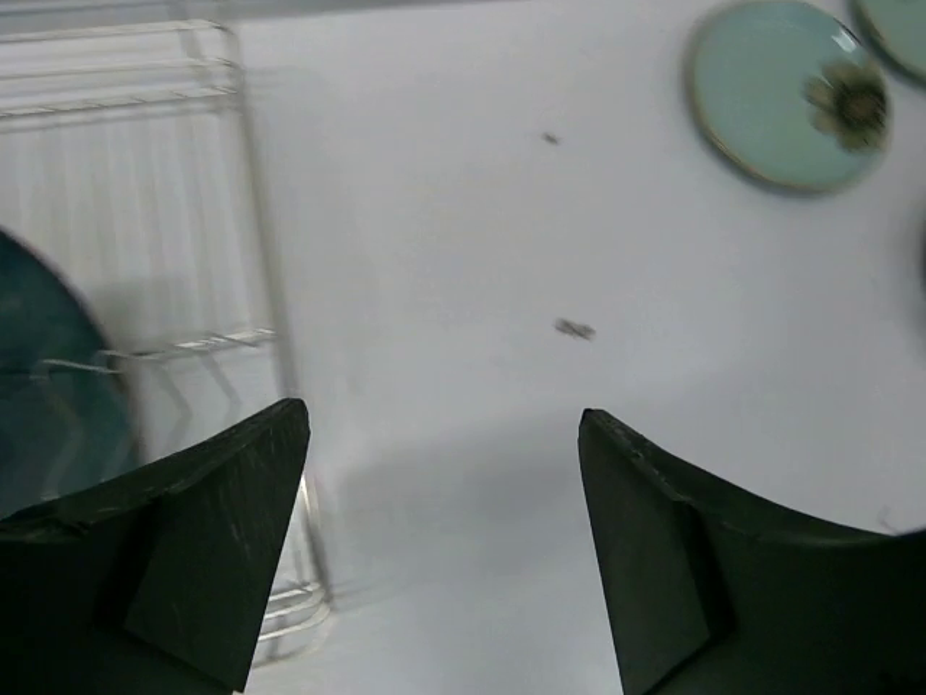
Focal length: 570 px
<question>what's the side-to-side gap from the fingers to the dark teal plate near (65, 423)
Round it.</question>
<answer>left 21cm</answer>
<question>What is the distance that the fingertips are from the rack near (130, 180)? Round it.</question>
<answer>39cm</answer>
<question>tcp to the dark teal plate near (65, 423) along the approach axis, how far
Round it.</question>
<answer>8cm</answer>
